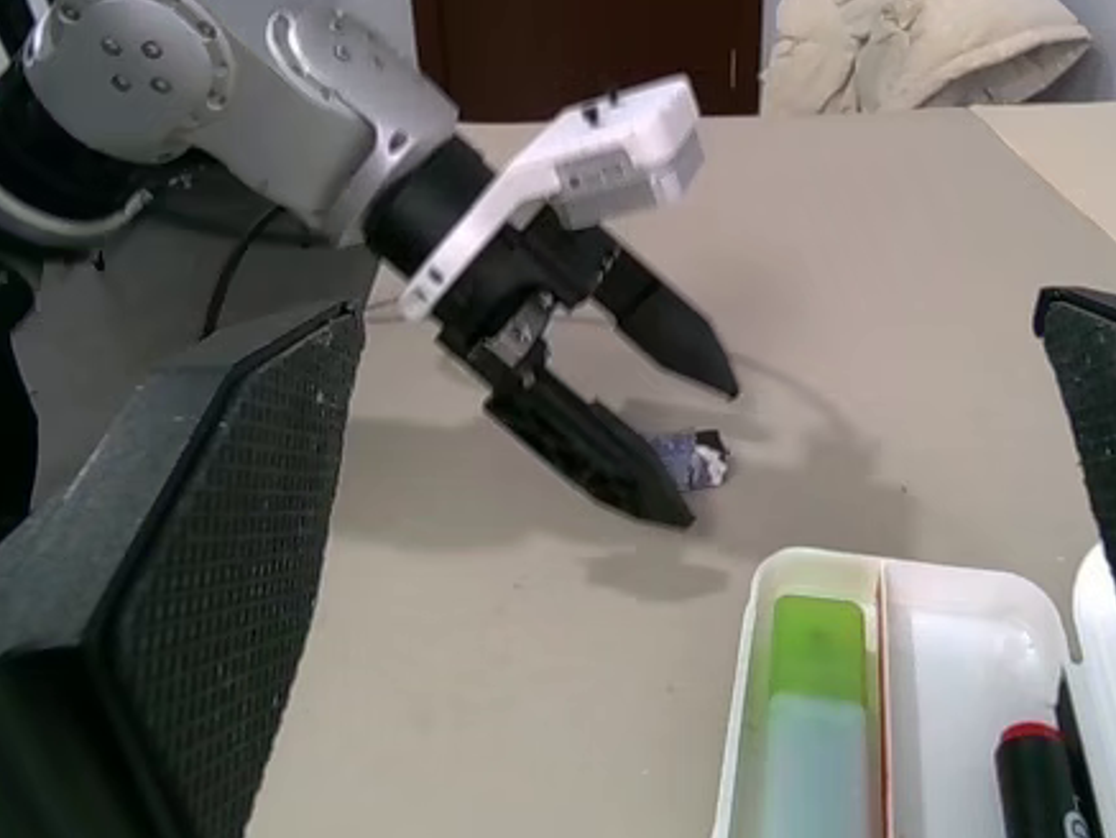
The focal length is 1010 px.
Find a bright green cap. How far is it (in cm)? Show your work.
Pixel: (821, 655)
Opposite edges: (772, 650), (864, 650)
Span in pixels = 864 - 772 = 92 px
True span: about 2.5 cm
Distance from the camera = focal length * true span / span in pixels = 1010 * 2.5 / 92 = 27.4 cm
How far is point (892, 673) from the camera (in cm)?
29.1
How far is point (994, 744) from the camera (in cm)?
27.0
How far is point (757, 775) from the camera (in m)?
0.258
